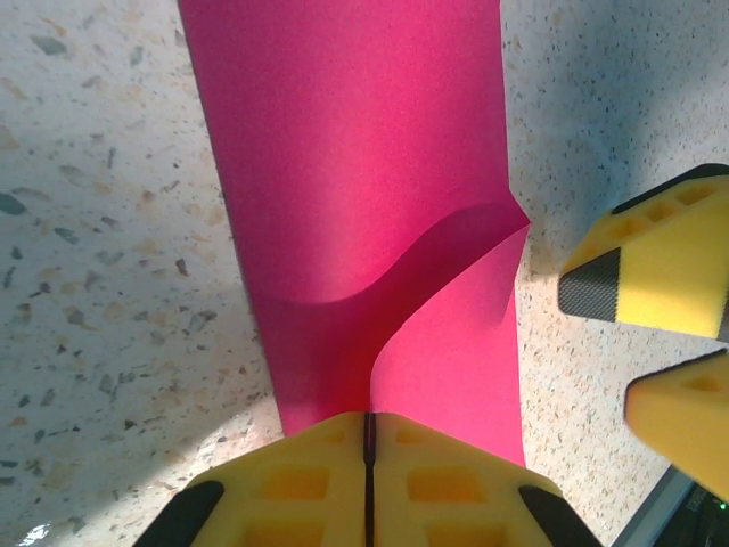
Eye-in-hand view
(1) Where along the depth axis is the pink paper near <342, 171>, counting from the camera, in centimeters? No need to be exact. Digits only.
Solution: 11
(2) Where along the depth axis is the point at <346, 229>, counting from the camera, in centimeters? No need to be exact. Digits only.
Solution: 11
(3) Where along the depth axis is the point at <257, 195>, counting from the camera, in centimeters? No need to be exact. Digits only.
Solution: 10
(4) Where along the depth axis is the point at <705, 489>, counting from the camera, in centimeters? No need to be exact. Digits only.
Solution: 34
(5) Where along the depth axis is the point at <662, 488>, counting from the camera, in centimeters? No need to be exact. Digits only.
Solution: 30
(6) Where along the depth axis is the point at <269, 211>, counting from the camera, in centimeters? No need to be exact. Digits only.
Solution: 10
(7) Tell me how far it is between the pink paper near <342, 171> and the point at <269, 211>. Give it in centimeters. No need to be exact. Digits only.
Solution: 2
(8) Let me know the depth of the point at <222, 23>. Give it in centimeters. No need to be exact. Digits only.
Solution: 9
